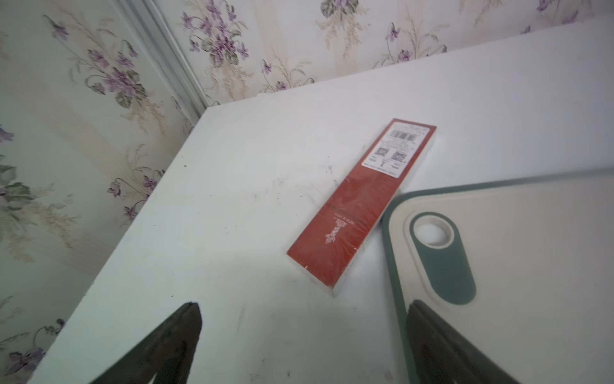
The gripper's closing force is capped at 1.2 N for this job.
Operator: Between the surface at (457,146) and the surface at (84,271), what's closest to the camera?
Robot: The surface at (457,146), by the look of it.
Operator: Can you tell me which is farther away, the surface at (540,335) or the flat red box at (362,202)?
Robot: The flat red box at (362,202) is the farther one.
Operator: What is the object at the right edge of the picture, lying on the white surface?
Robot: It looks like a pale cutting board with a green rim and a hole in its handle area.
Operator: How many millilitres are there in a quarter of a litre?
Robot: 250 millilitres
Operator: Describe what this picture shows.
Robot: A flat red package with a white label and a pale board with green edging lie on a white surface beside floral-patterned walls, with two dark gripper fingers at the bottom.
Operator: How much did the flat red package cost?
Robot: I can't tell its price from the photo.
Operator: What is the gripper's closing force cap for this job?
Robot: 1.2 N
